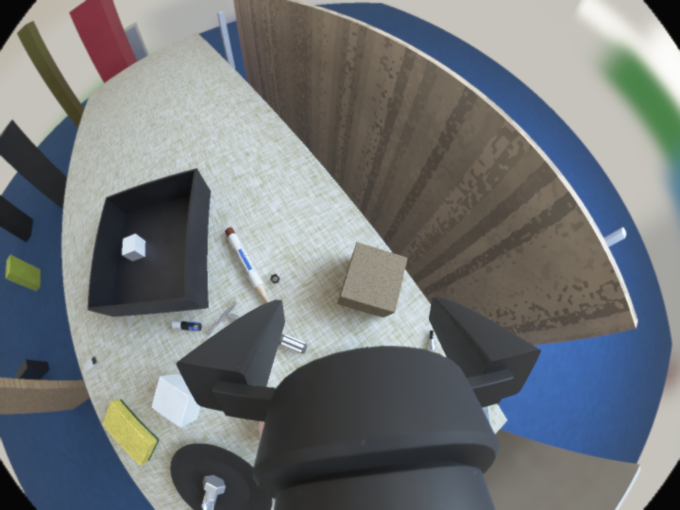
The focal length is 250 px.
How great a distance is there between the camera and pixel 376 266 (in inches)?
12.45

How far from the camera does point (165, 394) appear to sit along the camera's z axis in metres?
0.238

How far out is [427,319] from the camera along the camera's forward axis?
1.176ft

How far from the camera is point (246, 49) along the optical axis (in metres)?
0.964

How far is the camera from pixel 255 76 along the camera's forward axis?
1081 mm

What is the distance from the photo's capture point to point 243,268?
1.195 ft

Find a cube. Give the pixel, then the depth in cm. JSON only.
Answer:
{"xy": [175, 400], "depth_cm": 23.7}

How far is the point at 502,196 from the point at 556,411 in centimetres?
170.2

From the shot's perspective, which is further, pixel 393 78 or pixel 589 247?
pixel 393 78

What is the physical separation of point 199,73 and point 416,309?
93.0cm

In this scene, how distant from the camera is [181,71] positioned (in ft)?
1.907

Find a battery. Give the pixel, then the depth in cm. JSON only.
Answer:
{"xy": [187, 326], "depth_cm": 31.1}

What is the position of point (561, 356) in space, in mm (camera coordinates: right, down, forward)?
(1478, 678, 1070)

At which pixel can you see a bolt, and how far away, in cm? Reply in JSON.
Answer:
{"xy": [431, 341], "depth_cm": 33.8}

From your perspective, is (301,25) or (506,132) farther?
(301,25)

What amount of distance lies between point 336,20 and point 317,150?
59.0 centimetres

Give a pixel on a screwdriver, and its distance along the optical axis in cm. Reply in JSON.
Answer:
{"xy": [284, 341], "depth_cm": 31.7}

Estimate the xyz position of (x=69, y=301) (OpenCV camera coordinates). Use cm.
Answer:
(-59.8, 10.3, 29.8)

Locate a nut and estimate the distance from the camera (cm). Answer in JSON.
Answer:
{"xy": [272, 277], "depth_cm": 35.9}

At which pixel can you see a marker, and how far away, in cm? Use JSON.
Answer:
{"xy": [246, 263], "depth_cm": 35.2}

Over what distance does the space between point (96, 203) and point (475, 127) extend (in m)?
0.840

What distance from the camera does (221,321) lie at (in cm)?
33.3

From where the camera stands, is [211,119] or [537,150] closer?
[537,150]
